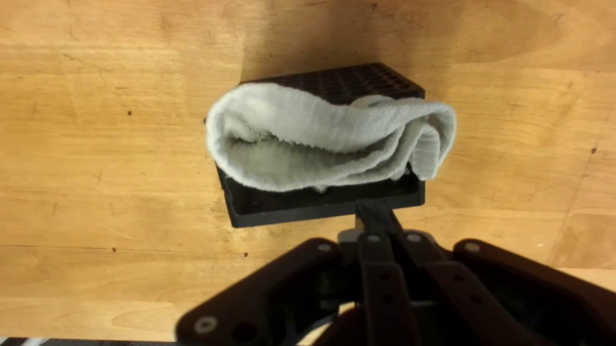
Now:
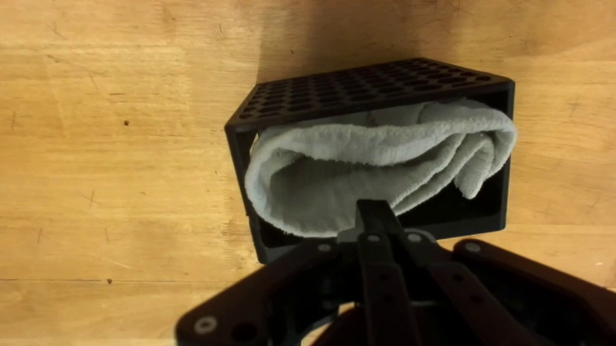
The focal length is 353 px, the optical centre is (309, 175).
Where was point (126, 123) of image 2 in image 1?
[129, 113]
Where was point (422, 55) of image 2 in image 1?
[381, 60]
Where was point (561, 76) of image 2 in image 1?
[501, 80]
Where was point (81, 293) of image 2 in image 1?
[89, 259]
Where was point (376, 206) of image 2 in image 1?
on the gripper
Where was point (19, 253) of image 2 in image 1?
[36, 223]
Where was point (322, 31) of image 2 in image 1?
[296, 39]
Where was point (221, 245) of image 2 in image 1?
[210, 220]
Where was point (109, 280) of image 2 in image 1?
[113, 249]
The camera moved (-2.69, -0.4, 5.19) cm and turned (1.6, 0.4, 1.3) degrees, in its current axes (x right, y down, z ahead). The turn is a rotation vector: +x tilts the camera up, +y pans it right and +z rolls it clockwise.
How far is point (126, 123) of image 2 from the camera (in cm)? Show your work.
Match in image 1: (129, 113)
Lens distortion: small
Corrected for the turn = (129, 113) rotated by (-1.6, -0.4, -1.3) degrees = (125, 127)
Parallax in y = 127 - 123 = 4 px, too small to triangulate
Depth by eye ≈ 29.7 cm
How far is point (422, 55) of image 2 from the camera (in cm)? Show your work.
Match in image 1: (381, 60)
Lens distortion: small
Corrected for the turn = (381, 60) rotated by (-1.6, -0.4, -1.3) degrees = (375, 69)
Parallax in x = 375 - 422 = -47 px
Pixels from centre = 375 - 309 = 66 px
Depth = (focal length · move right - pixels from centre · move ahead) / parallax = (353 · (-2.69) - 66 · 5.19) / (-47) = (-949.57 - 342.54) / (-47) = -1292.11 / (-47) = 27.5 cm
